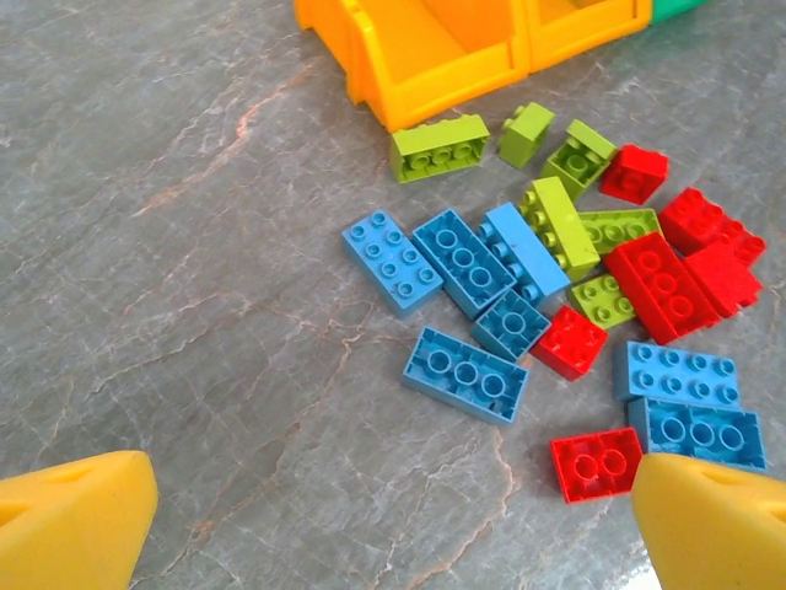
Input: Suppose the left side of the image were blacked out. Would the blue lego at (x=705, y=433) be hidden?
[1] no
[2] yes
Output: [1] no
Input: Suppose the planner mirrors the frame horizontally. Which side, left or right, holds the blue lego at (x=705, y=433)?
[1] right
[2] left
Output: [2] left
